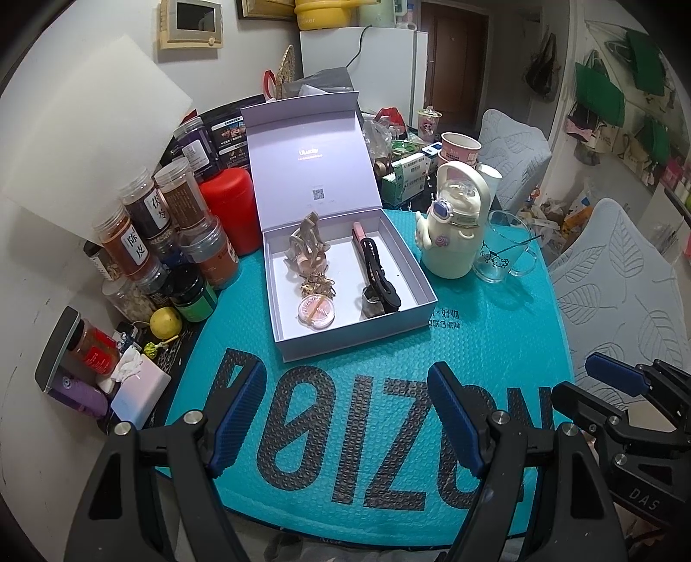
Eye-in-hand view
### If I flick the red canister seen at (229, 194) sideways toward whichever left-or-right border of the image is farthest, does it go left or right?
Right

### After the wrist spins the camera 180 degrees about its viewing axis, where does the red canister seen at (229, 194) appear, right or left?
Right

